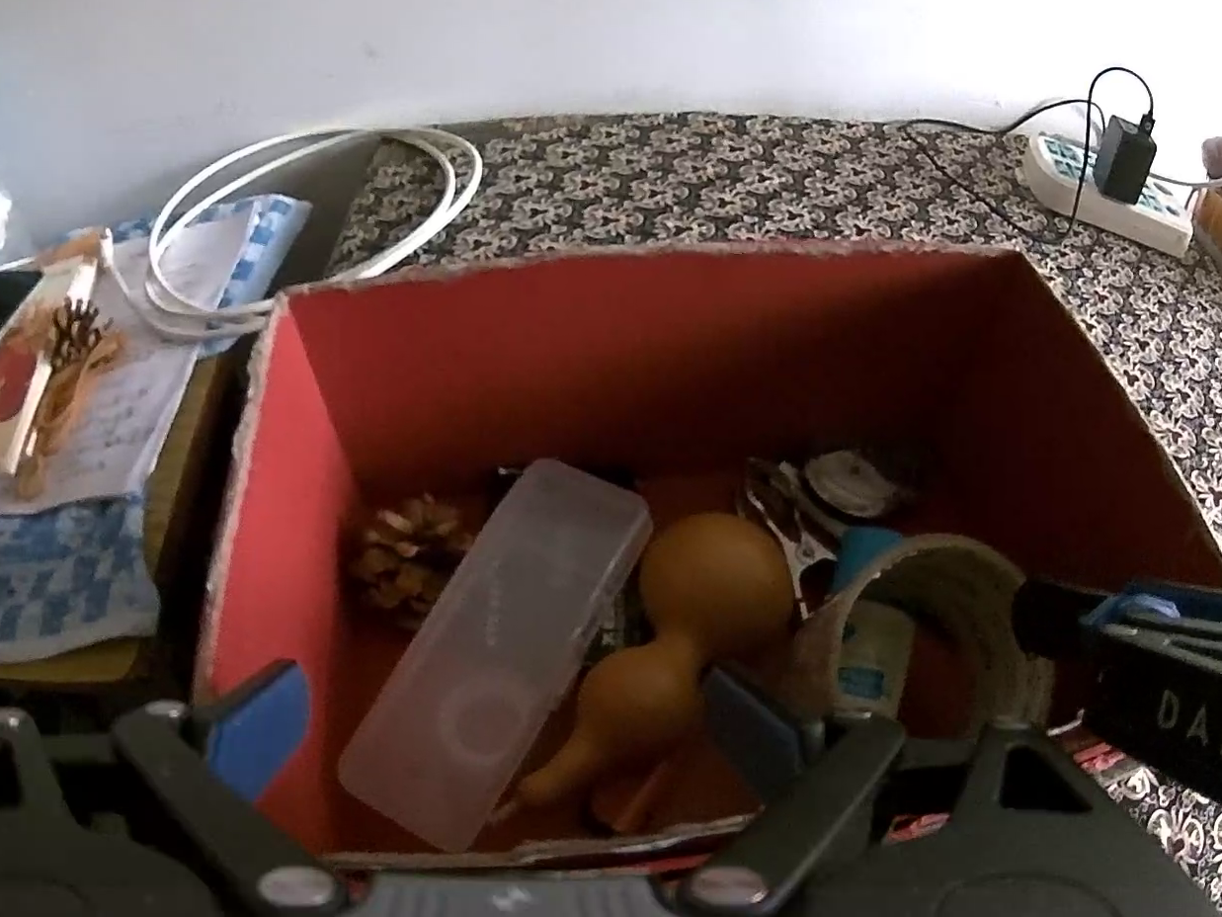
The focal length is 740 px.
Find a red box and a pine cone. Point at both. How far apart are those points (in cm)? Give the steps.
Red box: at (316, 469), depth ~ 25.7 cm
Pine cone: at (407, 555), depth ~ 27.0 cm
Gap in the image plane ~ 4.4 cm
Depth gap = 27.0 - 25.7 = 1.3 cm
Straight-line distance = sqrt(gap in the image plane**2 + depth gap**2) = sqrt(4.4**2 + 1.3**2) = 4.6 cm
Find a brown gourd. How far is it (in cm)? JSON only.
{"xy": [677, 627], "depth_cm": 24.3}
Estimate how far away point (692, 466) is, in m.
0.320
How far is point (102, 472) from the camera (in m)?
0.369
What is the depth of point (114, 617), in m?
0.322
